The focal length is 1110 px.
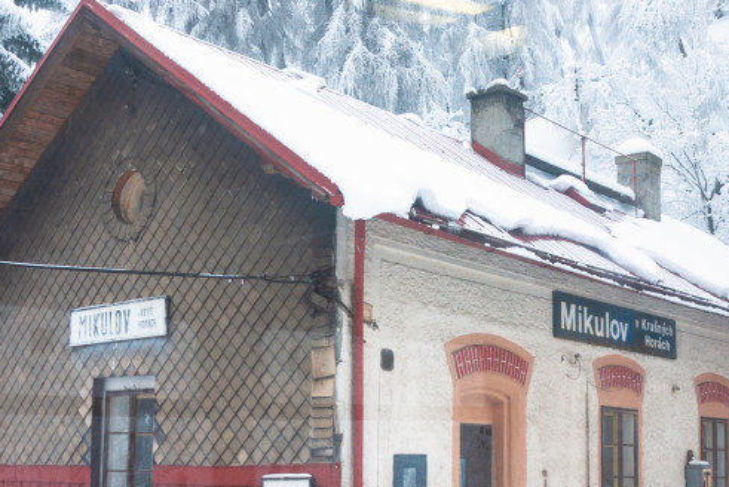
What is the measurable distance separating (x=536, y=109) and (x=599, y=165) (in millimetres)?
2388

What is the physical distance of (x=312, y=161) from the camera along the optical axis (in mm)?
8886

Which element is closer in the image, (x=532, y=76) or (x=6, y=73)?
(x=6, y=73)

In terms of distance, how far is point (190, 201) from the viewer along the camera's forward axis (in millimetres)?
10877

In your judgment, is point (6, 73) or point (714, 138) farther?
point (714, 138)

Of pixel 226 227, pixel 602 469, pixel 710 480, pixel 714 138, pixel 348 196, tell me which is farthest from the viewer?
pixel 714 138

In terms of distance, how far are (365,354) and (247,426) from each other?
4.28ft

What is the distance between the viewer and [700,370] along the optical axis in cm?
1566

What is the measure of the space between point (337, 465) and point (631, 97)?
19.3 m

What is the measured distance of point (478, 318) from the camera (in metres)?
11.1

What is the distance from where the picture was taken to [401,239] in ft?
33.2

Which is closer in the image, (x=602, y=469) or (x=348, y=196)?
(x=348, y=196)

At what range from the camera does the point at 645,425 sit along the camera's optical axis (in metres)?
14.1

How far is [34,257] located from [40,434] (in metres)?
1.99

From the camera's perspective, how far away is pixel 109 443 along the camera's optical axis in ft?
37.8

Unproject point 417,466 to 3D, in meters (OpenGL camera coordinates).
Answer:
(0.49, -2.04, -10.11)

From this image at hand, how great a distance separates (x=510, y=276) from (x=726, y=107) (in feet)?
53.7

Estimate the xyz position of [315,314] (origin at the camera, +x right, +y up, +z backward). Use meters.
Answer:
(-0.42, -0.61, -9.55)

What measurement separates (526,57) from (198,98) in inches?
845

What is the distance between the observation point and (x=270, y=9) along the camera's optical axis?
2863cm

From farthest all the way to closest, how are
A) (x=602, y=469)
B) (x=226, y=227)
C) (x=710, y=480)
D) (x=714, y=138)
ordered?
(x=714, y=138) → (x=710, y=480) → (x=602, y=469) → (x=226, y=227)

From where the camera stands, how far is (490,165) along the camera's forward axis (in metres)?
15.4

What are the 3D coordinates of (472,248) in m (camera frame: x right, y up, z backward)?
(1.09, -0.05, -11.11)
